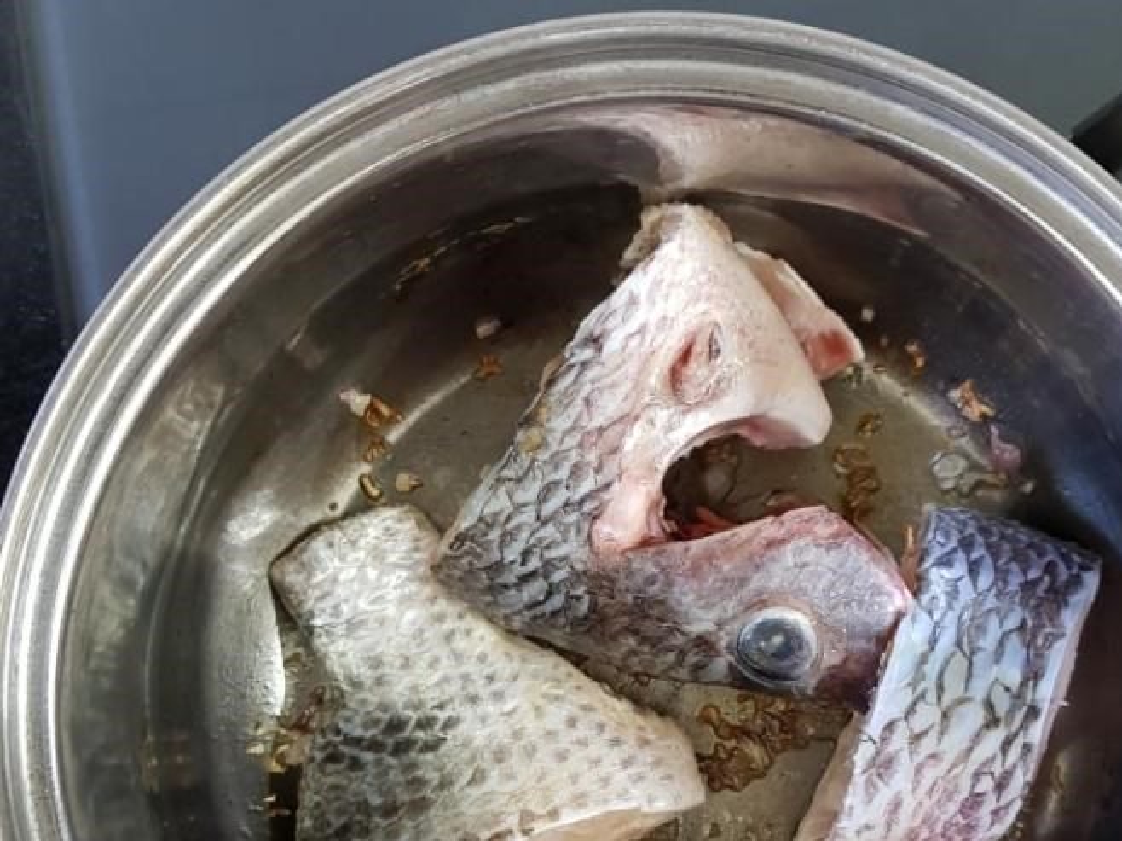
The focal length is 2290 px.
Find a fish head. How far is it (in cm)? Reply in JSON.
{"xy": [698, 364], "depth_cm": 41.2}
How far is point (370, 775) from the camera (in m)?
0.421
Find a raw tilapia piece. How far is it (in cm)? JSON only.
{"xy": [614, 466], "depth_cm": 41.1}
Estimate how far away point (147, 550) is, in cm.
41.2
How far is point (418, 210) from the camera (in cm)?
41.0
